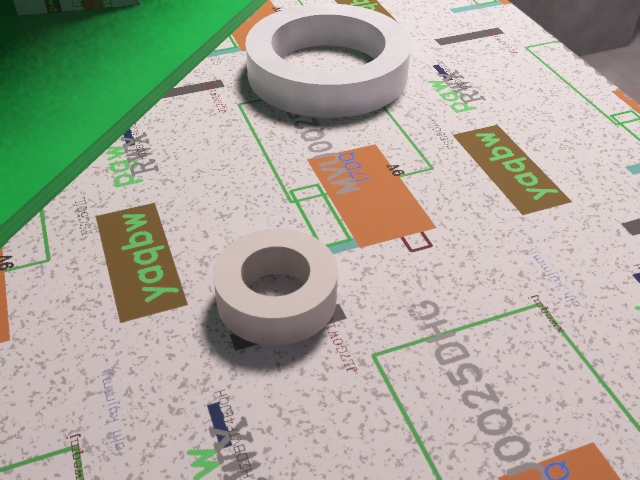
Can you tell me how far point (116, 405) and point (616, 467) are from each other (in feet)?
0.66

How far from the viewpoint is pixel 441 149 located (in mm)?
431

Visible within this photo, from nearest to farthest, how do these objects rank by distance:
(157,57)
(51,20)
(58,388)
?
(58,388), (157,57), (51,20)

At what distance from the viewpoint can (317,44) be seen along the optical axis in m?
0.52

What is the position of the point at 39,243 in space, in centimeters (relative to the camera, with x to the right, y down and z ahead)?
(-14.4, 0.2, 37.0)

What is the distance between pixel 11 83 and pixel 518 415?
36.7 centimetres

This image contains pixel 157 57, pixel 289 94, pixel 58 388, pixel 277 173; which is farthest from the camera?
pixel 157 57

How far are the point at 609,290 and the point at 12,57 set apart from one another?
15.78 inches

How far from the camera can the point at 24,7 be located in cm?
52.4

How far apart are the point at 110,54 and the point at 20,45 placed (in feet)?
0.21

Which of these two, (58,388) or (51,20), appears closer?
(58,388)

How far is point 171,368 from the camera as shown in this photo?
0.31 meters

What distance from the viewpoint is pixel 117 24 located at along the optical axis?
1.705ft

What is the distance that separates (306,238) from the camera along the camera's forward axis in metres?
0.35

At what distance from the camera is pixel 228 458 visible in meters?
0.28

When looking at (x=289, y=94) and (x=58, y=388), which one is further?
(x=289, y=94)

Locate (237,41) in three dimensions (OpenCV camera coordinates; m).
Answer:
(-0.060, -0.145, 0.525)

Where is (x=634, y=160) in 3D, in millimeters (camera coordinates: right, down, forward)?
(185, -47, 424)

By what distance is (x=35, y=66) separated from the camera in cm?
47.6

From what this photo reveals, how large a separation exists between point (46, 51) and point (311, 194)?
228 millimetres

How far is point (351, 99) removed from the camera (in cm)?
44.7

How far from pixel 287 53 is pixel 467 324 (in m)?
0.26

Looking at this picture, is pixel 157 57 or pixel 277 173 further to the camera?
pixel 157 57
